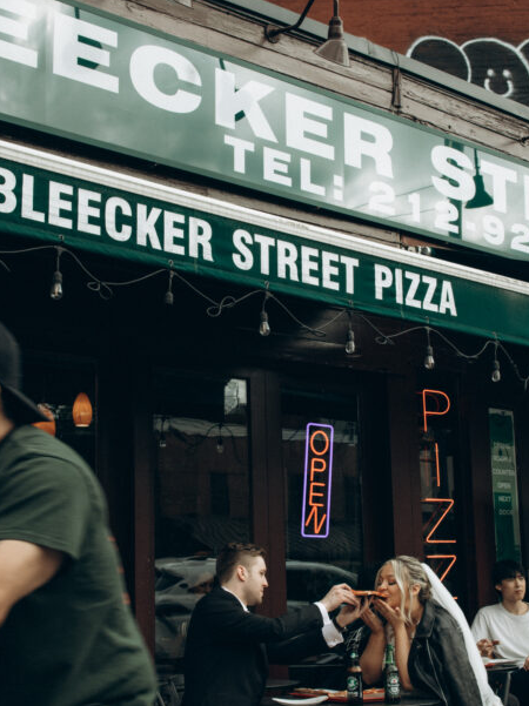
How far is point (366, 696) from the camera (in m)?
5.04
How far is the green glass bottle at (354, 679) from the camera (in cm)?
503.5
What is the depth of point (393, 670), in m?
4.96
